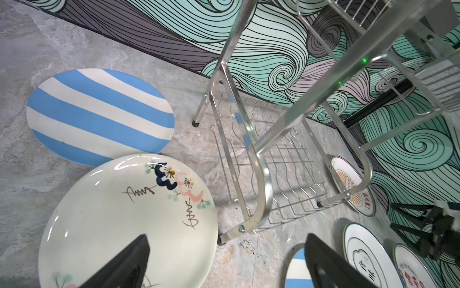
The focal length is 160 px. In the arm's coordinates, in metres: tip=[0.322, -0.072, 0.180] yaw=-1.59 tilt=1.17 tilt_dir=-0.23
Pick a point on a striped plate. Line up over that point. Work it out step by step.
Striped plate: pixel (99, 116)
Where the gripper would land: (167, 264)
Error right in the image ≈ -0.152 m
Error up in the image ≈ 0.188 m
Image right, in the arm's axes = (cos(yaw), sin(yaw)) = (cos(-1.59), sin(-1.59)) = (-0.019, -1.000)
Image up, in the arm's axes = (-sin(yaw), cos(yaw)) = (1.000, -0.019)
Move = error right · image right + error up · image up = -0.152 · (-0.019, -1.000) + 0.188 · (1.000, -0.019) = (0.191, 0.148) m
New position = tip + move = (0.322, -0.072) + (0.191, 0.148) = (0.513, 0.076) m
Distance to move = √(0.191² + 0.148²) = 0.242 m
Lined up already (within 0.02 m)? 0.242 ≥ 0.02, so no
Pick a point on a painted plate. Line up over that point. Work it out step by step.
Painted plate: pixel (142, 194)
Where the gripper would land: (167, 264)
Error right in the image ≈ -0.054 m
Error up in the image ≈ 0.079 m
Image right, in the arm's axes = (cos(yaw), sin(yaw)) = (cos(-1.59), sin(-1.59)) = (-0.019, -1.000)
Image up, in the arm's axes = (-sin(yaw), cos(yaw)) = (1.000, -0.019)
Move = error right · image right + error up · image up = -0.054 · (-0.019, -1.000) + 0.079 · (1.000, -0.019) = (0.080, 0.052) m
New position = tip + move = (0.322, -0.072) + (0.080, 0.052) = (0.402, -0.020) m
Distance to move = √(0.080² + 0.052²) = 0.095 m
Lined up already (within 0.02 m)? 0.095 ≥ 0.02, so no
